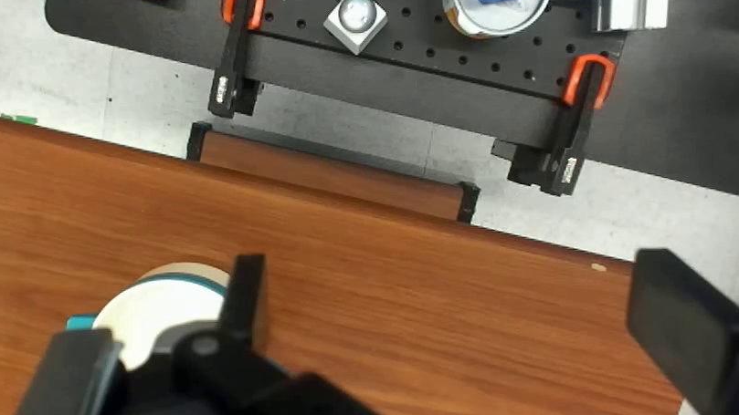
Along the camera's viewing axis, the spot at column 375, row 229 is 0.504 meters out.
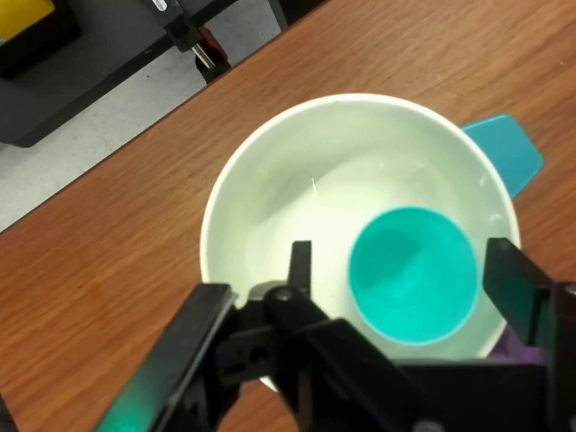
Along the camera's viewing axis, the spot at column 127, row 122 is 1.089 meters out.
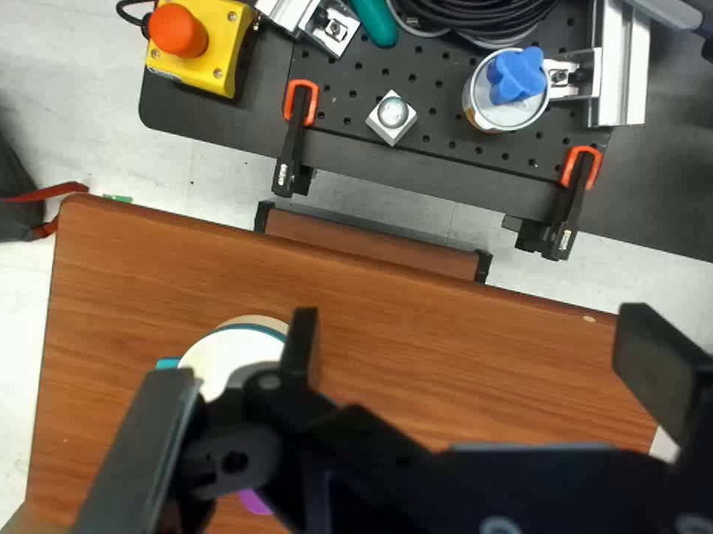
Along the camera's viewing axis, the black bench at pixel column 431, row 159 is 0.525 meters out.
